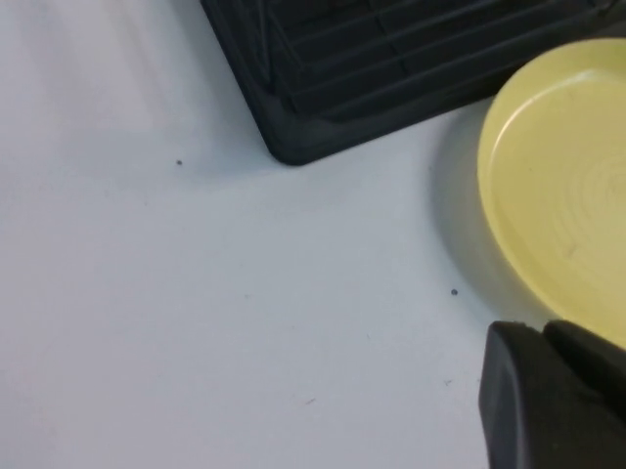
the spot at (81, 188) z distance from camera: 34 cm.
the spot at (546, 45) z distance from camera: 36 cm.
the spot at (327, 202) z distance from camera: 34 cm.
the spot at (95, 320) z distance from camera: 31 cm.
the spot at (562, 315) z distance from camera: 30 cm.
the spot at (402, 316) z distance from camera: 31 cm.
